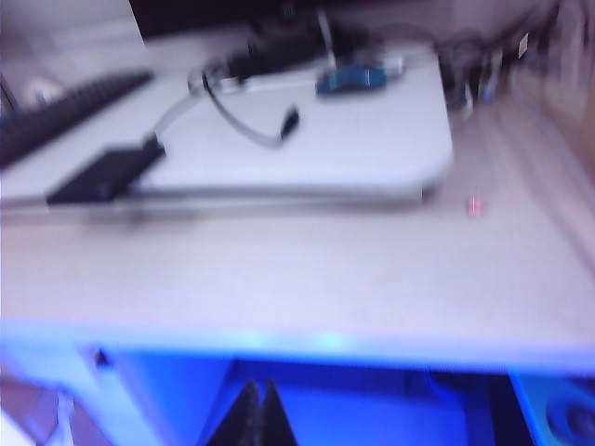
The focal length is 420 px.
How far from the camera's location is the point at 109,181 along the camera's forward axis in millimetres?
428

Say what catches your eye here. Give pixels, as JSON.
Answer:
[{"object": "data cable", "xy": [191, 98]}]

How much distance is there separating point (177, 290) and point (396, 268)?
19.6 centimetres

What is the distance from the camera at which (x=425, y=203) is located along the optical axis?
427 millimetres

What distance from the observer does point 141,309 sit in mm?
371

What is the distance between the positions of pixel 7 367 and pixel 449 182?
2.547 ft

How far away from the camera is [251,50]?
2.471ft

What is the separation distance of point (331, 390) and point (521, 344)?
0.904 meters

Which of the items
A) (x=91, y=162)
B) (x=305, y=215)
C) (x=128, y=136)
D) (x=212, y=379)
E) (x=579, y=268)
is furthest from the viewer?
(x=212, y=379)

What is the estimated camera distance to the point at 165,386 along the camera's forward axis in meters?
0.872

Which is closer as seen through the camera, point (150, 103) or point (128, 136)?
point (128, 136)

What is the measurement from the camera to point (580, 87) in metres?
0.491

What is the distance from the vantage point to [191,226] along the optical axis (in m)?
0.470

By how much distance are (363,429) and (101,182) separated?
859 millimetres

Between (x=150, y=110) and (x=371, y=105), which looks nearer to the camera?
(x=371, y=105)

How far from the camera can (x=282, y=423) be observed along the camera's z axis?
81mm

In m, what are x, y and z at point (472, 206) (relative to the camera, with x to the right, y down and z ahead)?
(0.163, -0.014, 0.407)

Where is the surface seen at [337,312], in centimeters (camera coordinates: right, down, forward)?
(2.6, 7.1, 32.7)
